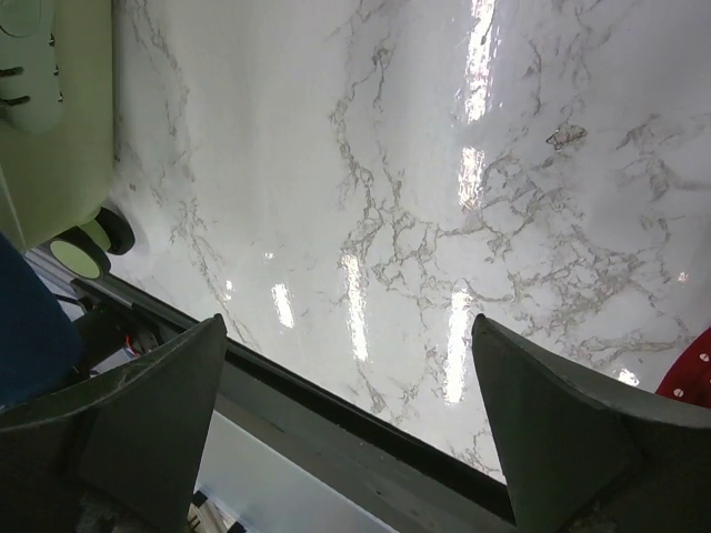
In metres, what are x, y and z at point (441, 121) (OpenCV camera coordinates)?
(0.036, -0.060, 0.178)

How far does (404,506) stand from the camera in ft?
1.217

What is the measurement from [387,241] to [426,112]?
0.236 feet

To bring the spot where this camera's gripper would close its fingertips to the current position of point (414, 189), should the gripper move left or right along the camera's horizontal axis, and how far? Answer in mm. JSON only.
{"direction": "right", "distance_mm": 31}

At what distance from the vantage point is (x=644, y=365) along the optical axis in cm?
18.1

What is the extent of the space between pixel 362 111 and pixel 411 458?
260mm

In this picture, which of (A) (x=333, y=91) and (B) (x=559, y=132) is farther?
(A) (x=333, y=91)

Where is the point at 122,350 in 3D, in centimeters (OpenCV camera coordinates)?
(-31.7, 11.4, 59.3)

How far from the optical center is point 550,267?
184 mm

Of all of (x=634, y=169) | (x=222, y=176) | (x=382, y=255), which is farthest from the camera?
(x=222, y=176)

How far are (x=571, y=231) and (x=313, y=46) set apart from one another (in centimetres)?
13.7

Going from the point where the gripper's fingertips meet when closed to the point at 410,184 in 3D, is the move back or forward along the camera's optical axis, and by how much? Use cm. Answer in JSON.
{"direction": "forward", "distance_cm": 5.4}

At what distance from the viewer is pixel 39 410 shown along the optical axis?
76mm

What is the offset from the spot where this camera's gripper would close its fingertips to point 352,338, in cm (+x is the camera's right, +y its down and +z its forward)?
(0.2, 2.7, 14.5)

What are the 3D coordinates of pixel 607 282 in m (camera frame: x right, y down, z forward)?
(0.102, 0.006, 0.173)

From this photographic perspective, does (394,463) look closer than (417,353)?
No

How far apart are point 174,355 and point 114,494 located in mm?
35

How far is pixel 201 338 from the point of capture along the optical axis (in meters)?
0.127

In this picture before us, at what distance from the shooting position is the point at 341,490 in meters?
0.432

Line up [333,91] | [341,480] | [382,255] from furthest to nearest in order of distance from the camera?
[341,480], [382,255], [333,91]

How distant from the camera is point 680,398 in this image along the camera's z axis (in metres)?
0.156

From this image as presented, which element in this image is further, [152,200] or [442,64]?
[152,200]

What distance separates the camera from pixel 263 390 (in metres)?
0.420

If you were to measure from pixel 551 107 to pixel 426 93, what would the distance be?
1.93 inches

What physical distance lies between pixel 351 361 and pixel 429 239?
0.131 meters

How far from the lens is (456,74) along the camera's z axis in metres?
0.165

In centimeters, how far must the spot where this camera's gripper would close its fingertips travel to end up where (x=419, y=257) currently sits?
8.6
